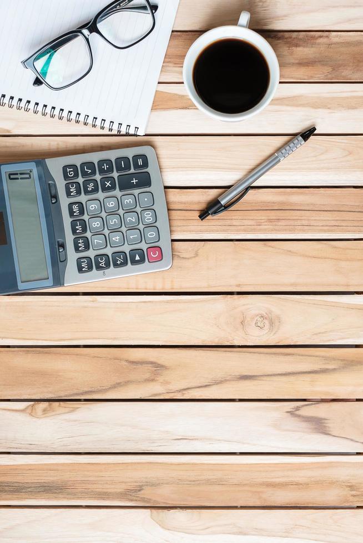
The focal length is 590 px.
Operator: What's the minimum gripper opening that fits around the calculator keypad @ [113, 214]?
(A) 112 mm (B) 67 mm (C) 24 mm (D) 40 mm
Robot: (A)
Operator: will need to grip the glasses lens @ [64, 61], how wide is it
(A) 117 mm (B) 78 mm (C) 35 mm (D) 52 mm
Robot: (D)
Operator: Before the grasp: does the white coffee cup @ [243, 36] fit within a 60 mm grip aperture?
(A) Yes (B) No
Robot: (B)
